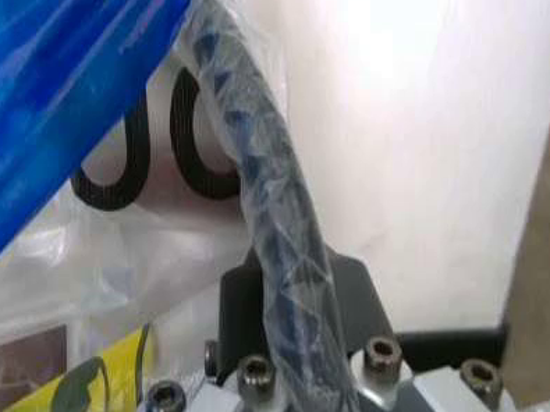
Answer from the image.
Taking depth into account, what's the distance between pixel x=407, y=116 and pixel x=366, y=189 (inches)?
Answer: approximately 2.8 inches
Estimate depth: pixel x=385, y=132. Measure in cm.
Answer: approximately 48.7 centimeters
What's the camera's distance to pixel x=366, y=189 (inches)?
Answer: approximately 20.1 inches
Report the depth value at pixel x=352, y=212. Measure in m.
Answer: approximately 0.521 meters
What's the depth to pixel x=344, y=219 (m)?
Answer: approximately 0.523 meters
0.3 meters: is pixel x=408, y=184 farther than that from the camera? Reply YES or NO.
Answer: YES
